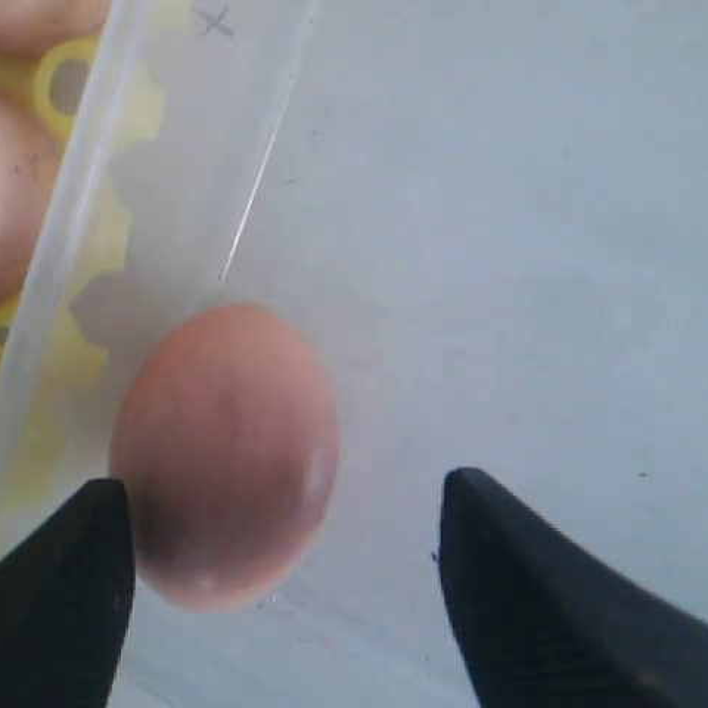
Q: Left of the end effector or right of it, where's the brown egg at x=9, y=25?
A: left
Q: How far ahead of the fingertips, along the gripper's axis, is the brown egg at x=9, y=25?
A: approximately 0.037 m
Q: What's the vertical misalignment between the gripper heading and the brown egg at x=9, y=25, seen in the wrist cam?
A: up: 0.078 m
